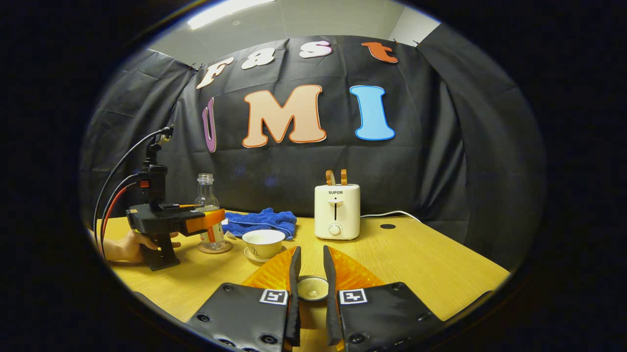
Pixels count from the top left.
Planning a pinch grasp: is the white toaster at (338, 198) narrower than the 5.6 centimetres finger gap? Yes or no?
no
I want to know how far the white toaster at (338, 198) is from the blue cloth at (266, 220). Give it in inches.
About 8.8 inches, straight-line.
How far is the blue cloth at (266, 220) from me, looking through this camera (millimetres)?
434 millimetres.
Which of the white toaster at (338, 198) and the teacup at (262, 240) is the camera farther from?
I think the white toaster.
